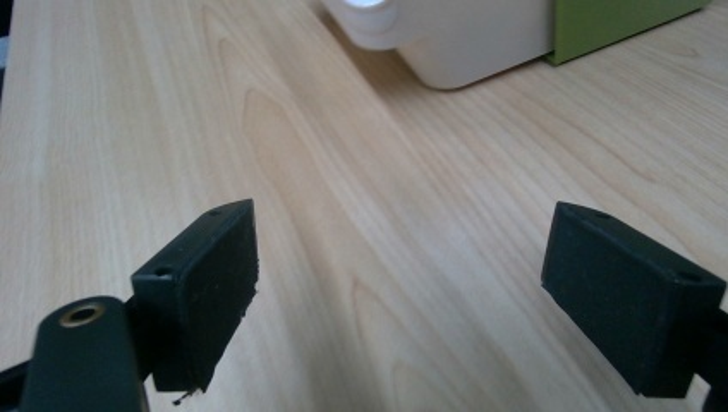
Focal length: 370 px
### At what distance from the camera does the point at x=553, y=124 appear? Tell me briefly.
From the viewpoint of this photo, the point at x=553, y=124 is 17.7 cm away.

### Distance from the point at x=515, y=131 to the point at x=553, y=124? Tell me briefly.
Between the point at x=553, y=124 and the point at x=515, y=131, the distance is 1.9 cm.

### I need to know if the point at x=383, y=320 is closer than 7.4 cm to the camera.
no

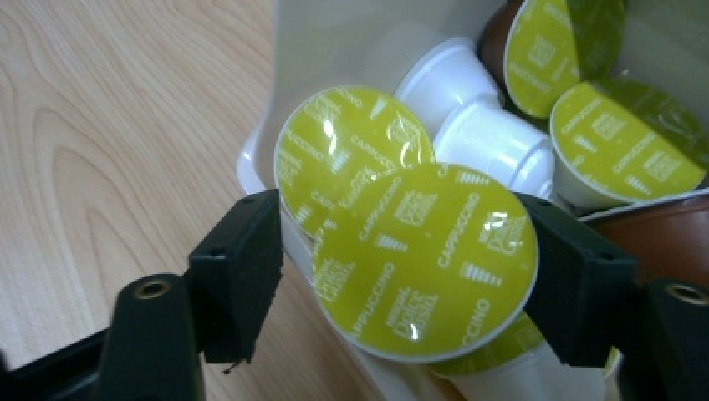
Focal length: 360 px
### At what distance from the camera does the point at x=258, y=303 appear? Tell me briefly.
From the viewpoint of this photo, the point at x=258, y=303 is 8.0 cm away.

### Distance from the point at x=91, y=258 to the point at x=94, y=278? Tell me briefly.
Between the point at x=94, y=278 and the point at x=91, y=258, the distance is 0.9 cm.

### I need to know if the point at x=539, y=363 is closer than 4 cm to the camera.
no

